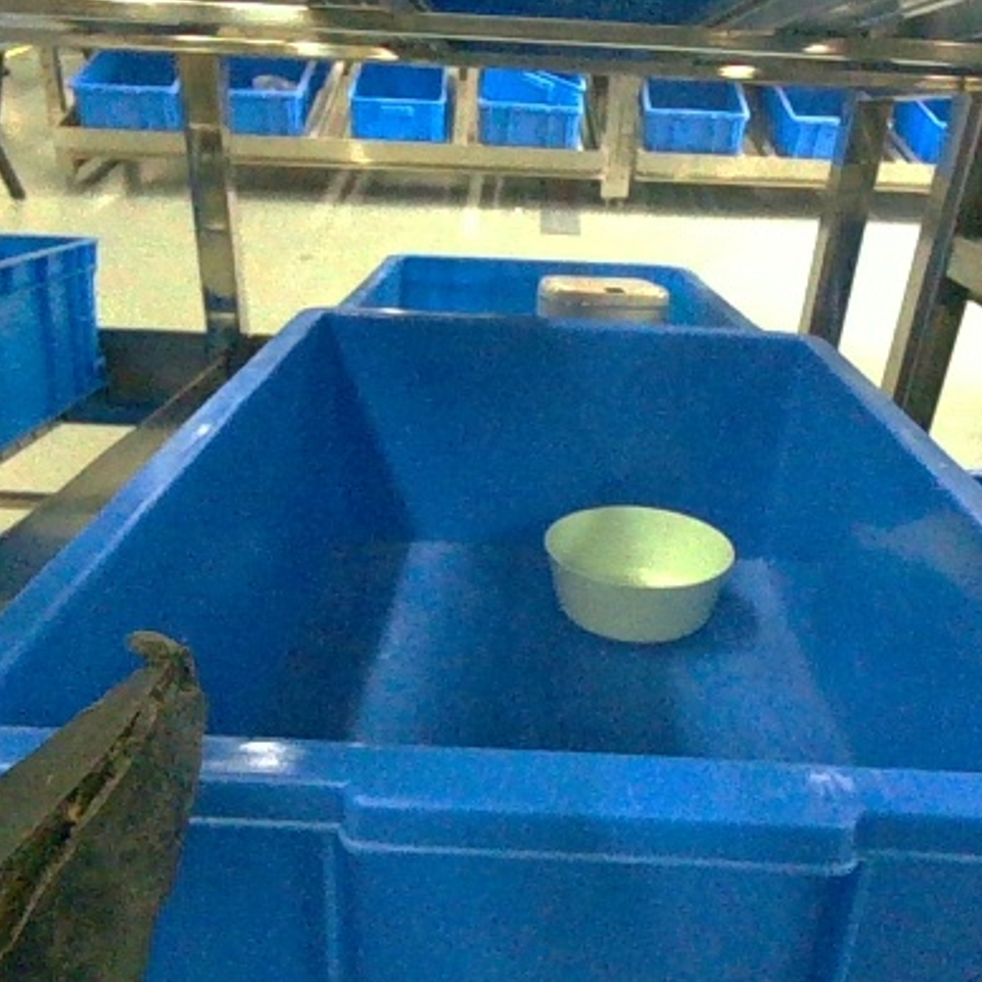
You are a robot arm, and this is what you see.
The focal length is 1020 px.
How far ahead of the fingertips is the blue crate at 485,824, measured along the gripper's pointing direction? Reply in plain English.
=> Ignoring sideways offset, the blue crate at 485,824 is ahead of the fingertips along the gripper's axis by 0.086 m.
wrist cam: the blue crate at 485,824 above or below the jaws' center line, how far
Reply in plain English.
=> The up/down offset of the blue crate at 485,824 from the tool axis, in the tool frame, is 0.123 m down.
How far left or right should I steer the arm to line up with the blue crate at 485,824? Reply in plain English.
=> The off-center distance of the blue crate at 485,824 from the gripper centerline is 0.022 m left.
